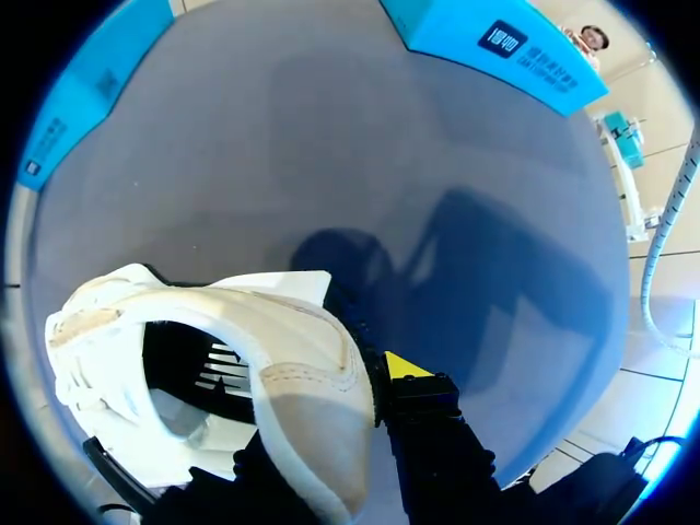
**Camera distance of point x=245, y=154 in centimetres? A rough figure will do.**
14 centimetres

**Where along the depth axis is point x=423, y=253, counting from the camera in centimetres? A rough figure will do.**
17 centimetres

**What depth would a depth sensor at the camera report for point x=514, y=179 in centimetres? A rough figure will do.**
19 centimetres

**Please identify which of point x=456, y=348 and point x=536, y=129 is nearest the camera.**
Point x=456, y=348

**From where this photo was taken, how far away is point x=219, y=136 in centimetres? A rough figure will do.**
14 centimetres

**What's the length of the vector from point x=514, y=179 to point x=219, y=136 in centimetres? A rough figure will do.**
28 centimetres

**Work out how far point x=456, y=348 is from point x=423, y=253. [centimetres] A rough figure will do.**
8 centimetres

